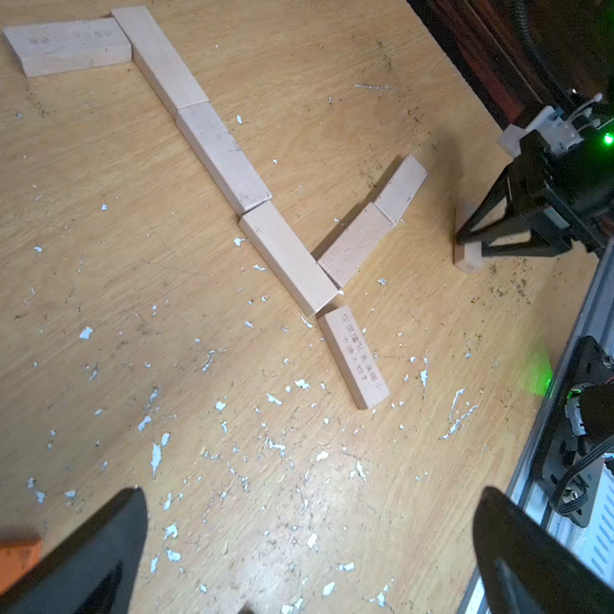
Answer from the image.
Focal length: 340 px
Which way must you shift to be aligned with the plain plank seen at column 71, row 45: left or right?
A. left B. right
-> A
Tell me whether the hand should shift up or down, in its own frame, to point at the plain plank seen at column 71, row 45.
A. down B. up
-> B
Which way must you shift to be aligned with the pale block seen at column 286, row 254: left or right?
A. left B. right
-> A
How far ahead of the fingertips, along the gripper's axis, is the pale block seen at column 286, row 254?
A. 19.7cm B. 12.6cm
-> A
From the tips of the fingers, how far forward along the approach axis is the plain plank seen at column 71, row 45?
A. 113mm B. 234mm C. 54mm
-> B
